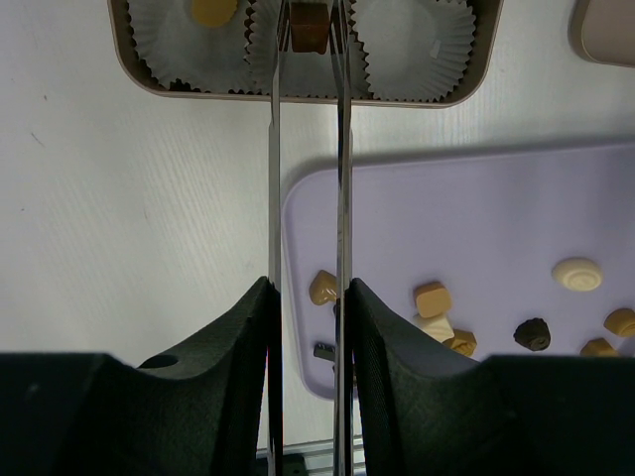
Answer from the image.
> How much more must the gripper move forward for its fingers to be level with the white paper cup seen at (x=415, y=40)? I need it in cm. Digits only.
16.2
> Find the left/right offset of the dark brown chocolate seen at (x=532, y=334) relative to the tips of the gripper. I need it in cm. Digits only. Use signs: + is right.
18.9
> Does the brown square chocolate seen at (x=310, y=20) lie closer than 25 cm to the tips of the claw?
Yes
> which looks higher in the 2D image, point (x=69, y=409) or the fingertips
The fingertips
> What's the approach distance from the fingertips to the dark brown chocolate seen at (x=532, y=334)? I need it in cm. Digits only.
6.7
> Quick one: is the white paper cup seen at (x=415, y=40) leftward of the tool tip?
No
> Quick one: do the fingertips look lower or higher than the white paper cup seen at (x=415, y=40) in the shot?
Lower
